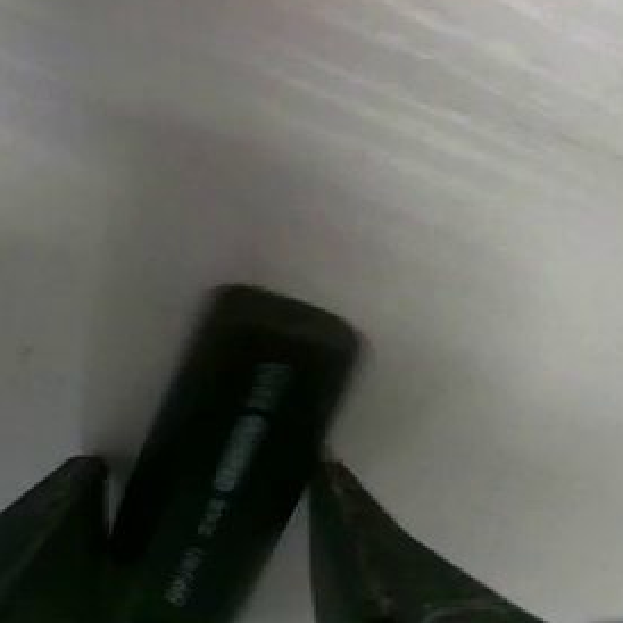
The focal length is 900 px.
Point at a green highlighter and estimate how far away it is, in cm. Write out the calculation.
Pixel: (230, 455)
Edges: (124, 505), (262, 565)
Size in the image = sqrt((262 - 124)**2 + (565 - 505)**2) = 150 px
True size ~ 2.4 cm
Distance from the camera = focal length * true size / size in the image = 900 * 2.4 / 150 = 14.4 cm
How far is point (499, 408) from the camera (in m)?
0.140
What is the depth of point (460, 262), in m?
0.126
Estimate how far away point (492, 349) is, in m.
0.134
